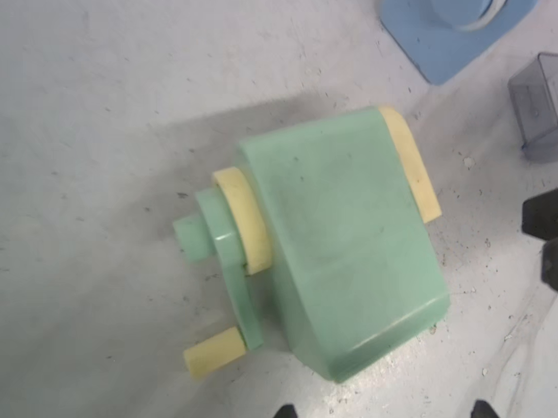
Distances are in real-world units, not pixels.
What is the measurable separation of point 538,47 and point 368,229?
0.235 m

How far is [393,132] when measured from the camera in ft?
0.374

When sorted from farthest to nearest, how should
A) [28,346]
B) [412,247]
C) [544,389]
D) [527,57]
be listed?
[527,57], [544,389], [28,346], [412,247]

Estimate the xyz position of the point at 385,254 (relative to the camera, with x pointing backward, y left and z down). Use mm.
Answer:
(-105, -34, 14)

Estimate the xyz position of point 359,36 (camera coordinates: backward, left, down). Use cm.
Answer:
(-18.1, -4.4, -8.6)

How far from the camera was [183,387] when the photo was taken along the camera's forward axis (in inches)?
5.37

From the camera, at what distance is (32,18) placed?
0.482 feet

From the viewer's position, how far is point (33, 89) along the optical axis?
14.3 centimetres

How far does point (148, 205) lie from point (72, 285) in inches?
1.30

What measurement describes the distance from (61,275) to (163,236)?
0.031 metres

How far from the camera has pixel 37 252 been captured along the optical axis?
0.135m

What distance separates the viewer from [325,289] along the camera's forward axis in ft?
0.324

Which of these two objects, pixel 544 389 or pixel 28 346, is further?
pixel 544 389

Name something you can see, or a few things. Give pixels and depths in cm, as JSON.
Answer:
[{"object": "mint-green pencil sharpener", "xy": [340, 242], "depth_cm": 10.2}]

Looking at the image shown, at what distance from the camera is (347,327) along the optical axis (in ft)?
0.323

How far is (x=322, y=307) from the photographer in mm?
98

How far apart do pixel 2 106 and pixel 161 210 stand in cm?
5.4

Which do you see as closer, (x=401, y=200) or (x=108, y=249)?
(x=401, y=200)
